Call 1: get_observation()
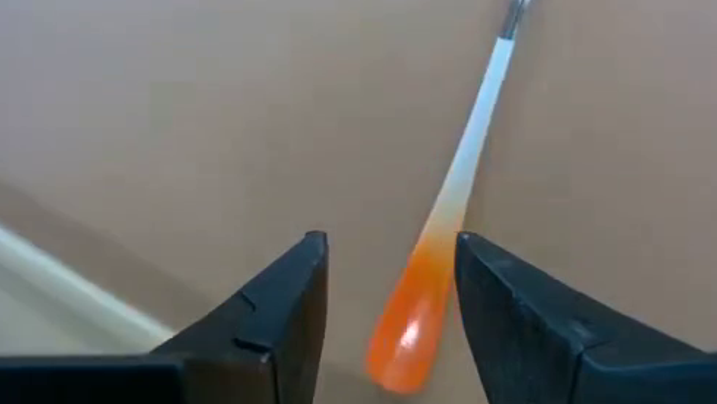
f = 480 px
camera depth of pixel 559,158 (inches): 6.2
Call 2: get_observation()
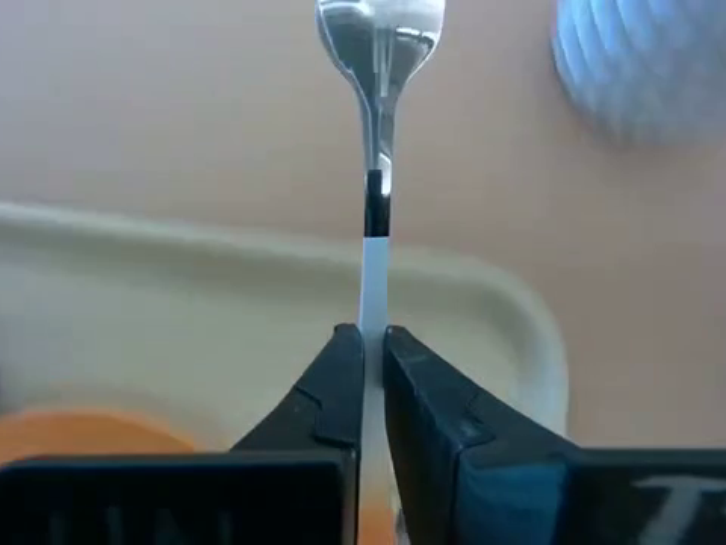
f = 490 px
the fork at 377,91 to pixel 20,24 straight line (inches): 12.5
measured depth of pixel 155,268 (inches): 12.0
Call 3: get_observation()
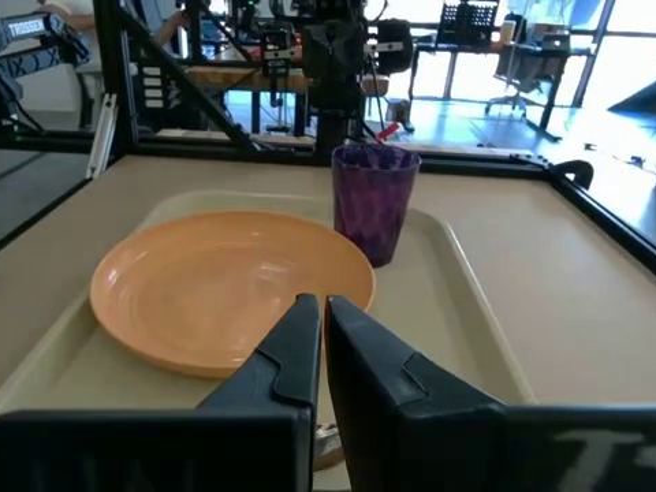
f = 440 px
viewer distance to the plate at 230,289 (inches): 17.2
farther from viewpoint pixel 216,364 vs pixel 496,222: pixel 496,222
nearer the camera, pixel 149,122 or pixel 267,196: pixel 267,196
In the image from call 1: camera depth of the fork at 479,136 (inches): 6.4
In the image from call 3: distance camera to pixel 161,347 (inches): 13.7
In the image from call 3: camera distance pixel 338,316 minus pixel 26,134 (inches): -26.3
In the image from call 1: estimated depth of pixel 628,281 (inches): 6.1
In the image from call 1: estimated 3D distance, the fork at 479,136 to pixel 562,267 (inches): 2.1
